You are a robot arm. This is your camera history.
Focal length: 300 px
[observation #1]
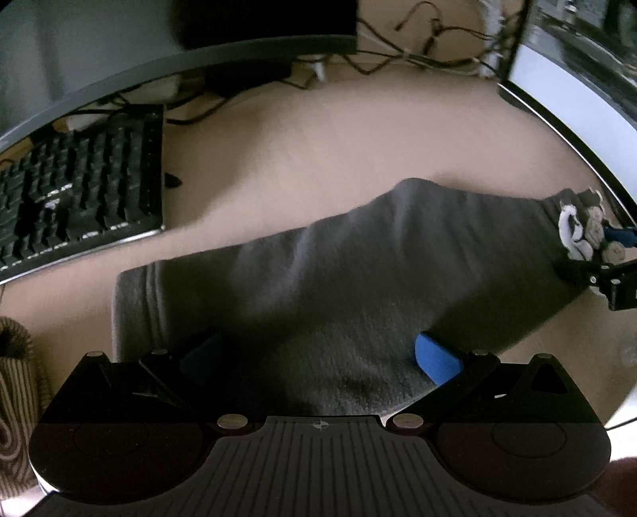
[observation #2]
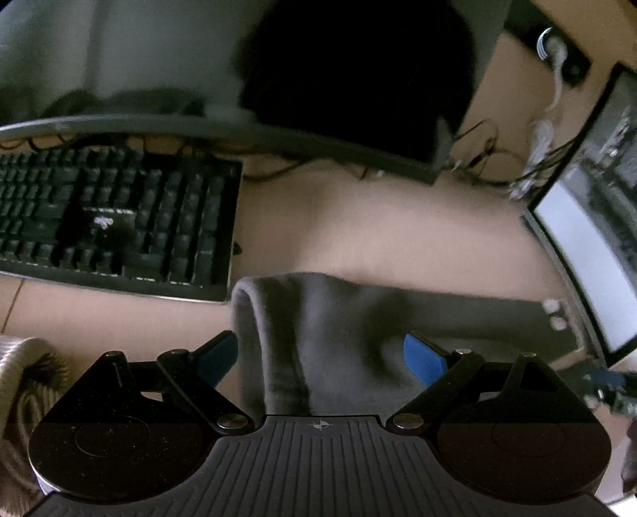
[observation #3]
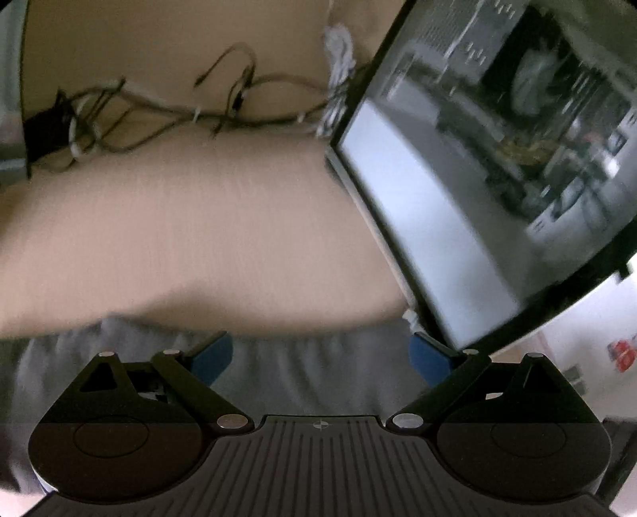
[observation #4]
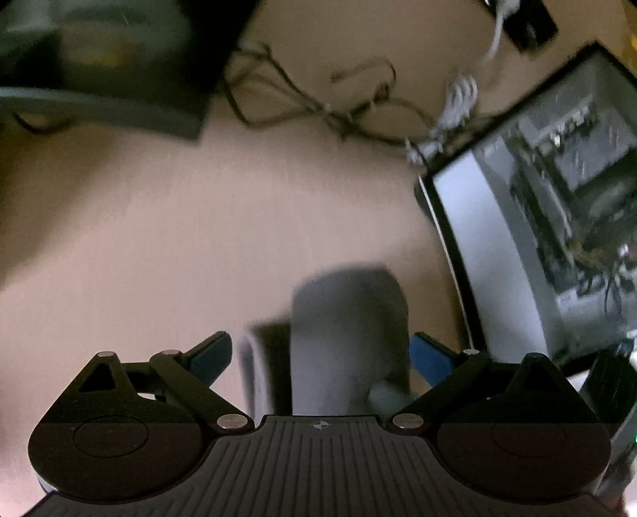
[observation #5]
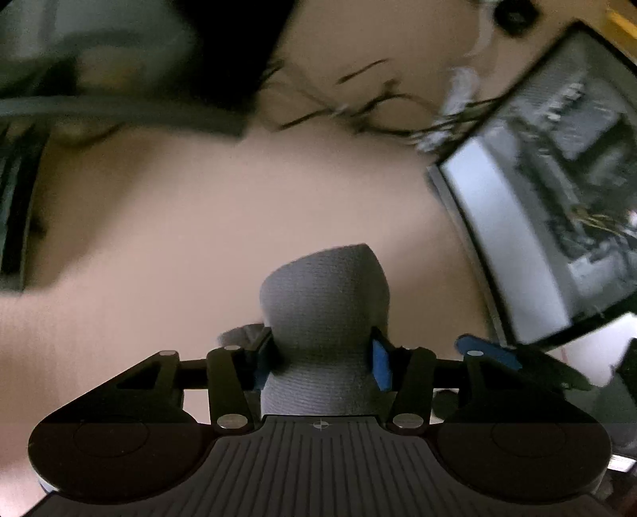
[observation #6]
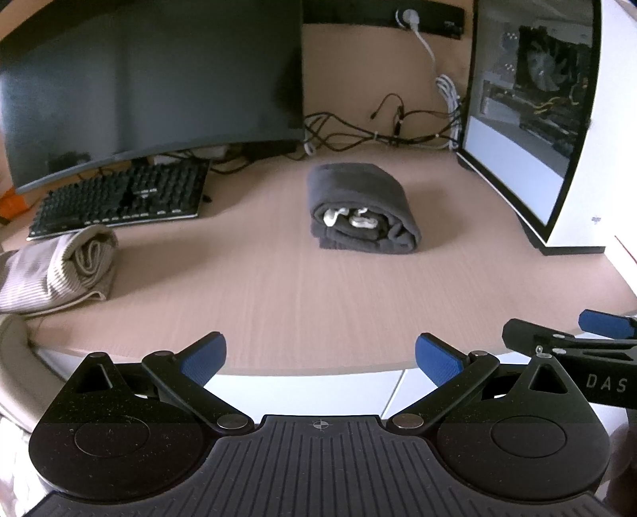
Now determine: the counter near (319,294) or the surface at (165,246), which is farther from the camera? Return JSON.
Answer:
{"answer": "surface at (165,246)"}
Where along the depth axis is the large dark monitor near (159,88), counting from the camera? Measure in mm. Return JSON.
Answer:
{"answer_mm": 393}
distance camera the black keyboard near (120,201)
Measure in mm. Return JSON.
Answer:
{"answer_mm": 438}
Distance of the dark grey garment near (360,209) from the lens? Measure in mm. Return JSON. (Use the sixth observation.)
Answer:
{"answer_mm": 351}
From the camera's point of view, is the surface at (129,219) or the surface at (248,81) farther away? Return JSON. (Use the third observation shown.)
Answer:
{"answer": "surface at (248,81)"}
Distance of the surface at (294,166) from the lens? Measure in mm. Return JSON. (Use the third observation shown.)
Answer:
{"answer_mm": 410}
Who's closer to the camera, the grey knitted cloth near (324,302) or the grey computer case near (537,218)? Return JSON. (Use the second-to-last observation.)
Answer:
{"answer": "grey knitted cloth"}
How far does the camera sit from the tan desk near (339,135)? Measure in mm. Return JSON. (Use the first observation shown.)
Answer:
{"answer_mm": 283}
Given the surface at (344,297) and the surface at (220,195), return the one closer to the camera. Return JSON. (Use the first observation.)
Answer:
{"answer": "surface at (344,297)"}
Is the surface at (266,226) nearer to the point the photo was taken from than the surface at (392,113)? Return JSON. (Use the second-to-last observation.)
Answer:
{"answer": true}
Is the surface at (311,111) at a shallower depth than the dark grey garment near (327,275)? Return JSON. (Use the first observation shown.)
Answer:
{"answer": false}
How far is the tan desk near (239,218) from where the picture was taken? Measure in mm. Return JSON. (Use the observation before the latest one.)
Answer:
{"answer_mm": 279}
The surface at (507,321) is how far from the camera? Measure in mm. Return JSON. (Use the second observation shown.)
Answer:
{"answer_mm": 296}
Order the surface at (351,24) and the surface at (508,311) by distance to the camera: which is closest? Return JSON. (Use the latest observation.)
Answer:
{"answer": "surface at (508,311)"}
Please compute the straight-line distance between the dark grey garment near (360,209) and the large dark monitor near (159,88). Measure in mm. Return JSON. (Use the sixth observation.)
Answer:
{"answer_mm": 396}
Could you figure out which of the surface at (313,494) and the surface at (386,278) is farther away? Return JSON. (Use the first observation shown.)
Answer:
{"answer": "surface at (386,278)"}
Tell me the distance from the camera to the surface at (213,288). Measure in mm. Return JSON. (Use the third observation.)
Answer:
{"answer_mm": 257}
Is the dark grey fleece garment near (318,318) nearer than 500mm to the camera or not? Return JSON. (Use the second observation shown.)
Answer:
{"answer": true}
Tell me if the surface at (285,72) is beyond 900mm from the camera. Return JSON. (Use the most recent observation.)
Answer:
{"answer": false}
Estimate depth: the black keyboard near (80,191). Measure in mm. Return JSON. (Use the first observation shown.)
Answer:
{"answer_mm": 179}
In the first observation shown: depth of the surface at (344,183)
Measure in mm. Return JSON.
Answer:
{"answer_mm": 243}
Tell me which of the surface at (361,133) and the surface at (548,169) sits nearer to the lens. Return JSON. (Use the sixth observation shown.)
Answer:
{"answer": "surface at (548,169)"}
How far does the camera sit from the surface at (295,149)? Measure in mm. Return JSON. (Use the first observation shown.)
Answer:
{"answer_mm": 266}
